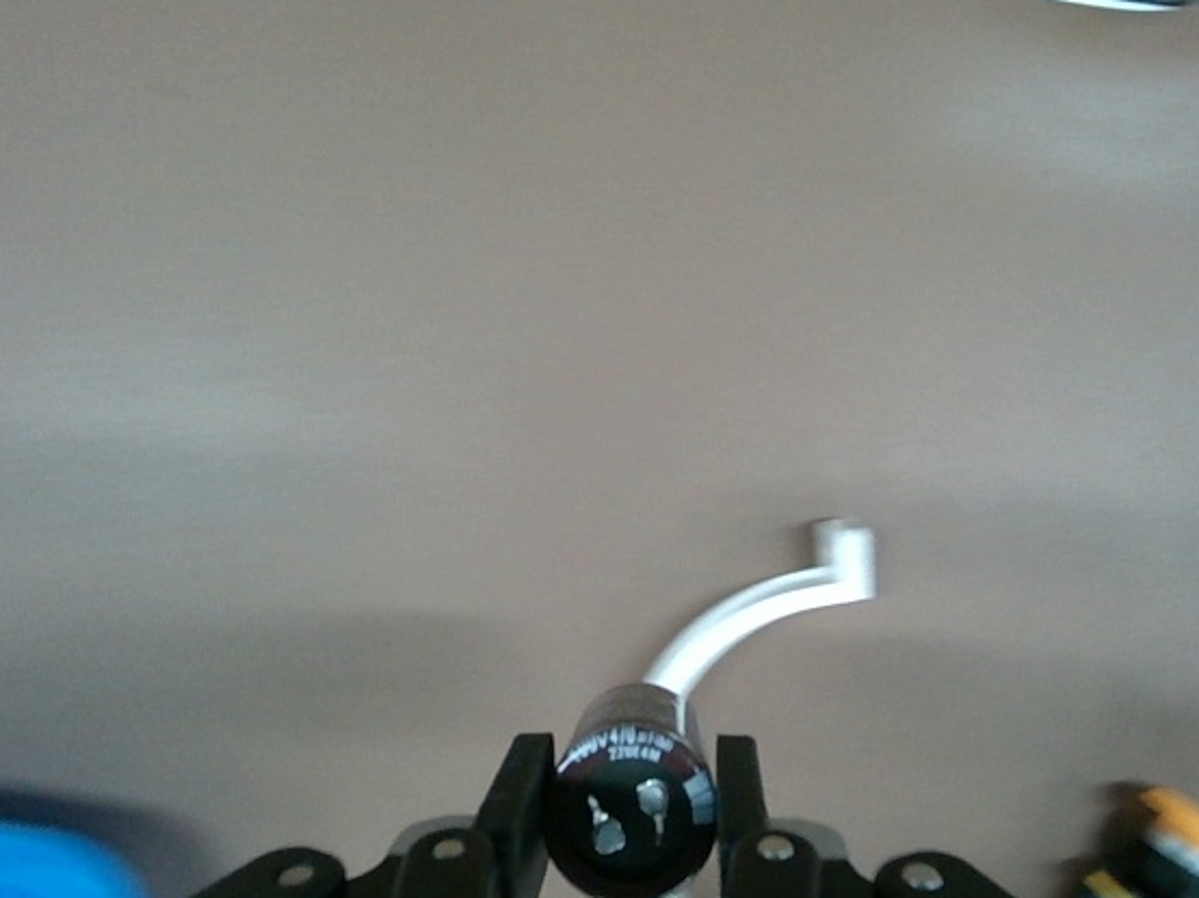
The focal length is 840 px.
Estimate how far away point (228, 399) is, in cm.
29.6
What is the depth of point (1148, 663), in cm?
32.0
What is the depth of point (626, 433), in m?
0.30
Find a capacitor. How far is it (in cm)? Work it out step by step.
Pixel: (630, 801)
Edge pixels: (550, 794), (715, 794)
Size in the image = 715 - 550 = 165 px
Actual size ≈ 2.8 cm
Distance = focal length · actual size / size in the image = 840 · 2.8 / 165 = 14.3 cm
